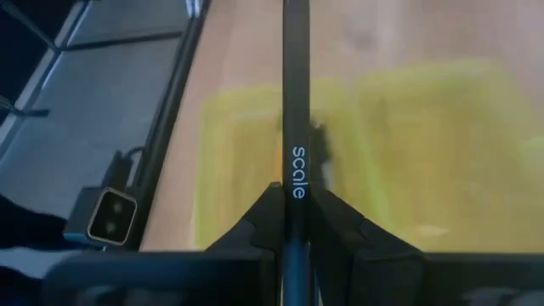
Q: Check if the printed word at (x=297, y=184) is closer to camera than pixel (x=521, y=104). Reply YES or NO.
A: YES.
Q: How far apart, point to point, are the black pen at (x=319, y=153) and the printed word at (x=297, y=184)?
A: About 16.9 cm.
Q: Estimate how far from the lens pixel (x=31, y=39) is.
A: About 160.8 cm.
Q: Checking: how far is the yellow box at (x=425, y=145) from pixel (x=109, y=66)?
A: About 177.8 cm.
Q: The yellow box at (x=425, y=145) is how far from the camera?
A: About 24.9 cm.
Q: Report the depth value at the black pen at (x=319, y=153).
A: About 26.1 cm.
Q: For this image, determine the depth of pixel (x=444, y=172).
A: About 23.5 cm.
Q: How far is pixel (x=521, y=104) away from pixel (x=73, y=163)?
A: About 157.8 cm.
